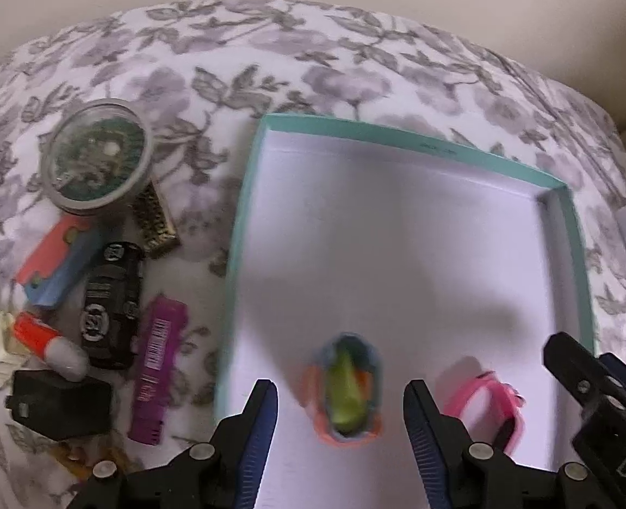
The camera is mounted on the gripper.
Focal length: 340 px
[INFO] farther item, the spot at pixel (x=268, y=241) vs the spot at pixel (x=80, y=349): spot at pixel (x=268, y=241)
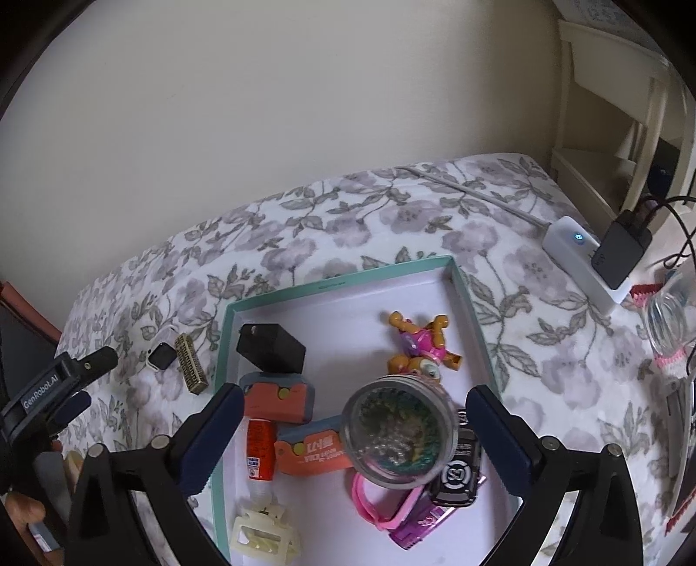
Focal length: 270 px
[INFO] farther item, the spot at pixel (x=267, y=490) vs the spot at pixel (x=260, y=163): spot at pixel (x=260, y=163)
